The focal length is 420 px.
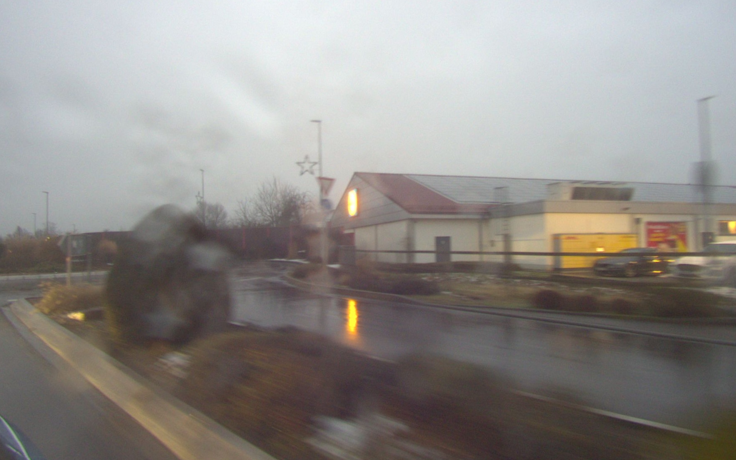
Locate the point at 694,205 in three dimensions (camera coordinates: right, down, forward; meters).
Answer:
(21.06, -1.54, 28.10)

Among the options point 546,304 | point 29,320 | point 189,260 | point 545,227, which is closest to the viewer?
point 189,260

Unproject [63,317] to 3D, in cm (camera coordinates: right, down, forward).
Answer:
(-557, 155, 739)

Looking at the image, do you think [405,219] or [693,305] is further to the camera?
[405,219]

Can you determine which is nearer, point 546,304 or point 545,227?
point 546,304

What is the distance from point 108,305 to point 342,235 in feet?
66.2

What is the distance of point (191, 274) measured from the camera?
536cm

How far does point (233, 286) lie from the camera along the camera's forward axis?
18.8 ft

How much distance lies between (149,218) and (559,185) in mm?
25604

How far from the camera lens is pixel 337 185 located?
15768 mm

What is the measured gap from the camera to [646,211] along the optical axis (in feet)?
88.1

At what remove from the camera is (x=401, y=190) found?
3447cm

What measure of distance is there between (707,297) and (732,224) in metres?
28.6

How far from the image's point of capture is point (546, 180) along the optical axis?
27.0 metres

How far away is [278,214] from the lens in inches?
2605

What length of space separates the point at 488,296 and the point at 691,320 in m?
4.33

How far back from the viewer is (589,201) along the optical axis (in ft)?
82.5

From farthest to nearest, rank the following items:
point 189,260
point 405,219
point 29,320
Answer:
point 405,219 > point 29,320 > point 189,260

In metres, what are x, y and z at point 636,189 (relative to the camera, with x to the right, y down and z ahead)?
(17.23, -2.52, 27.85)

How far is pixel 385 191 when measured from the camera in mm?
33291

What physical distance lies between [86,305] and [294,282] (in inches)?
297

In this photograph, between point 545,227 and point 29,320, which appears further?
point 545,227

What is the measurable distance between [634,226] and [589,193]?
3.12m
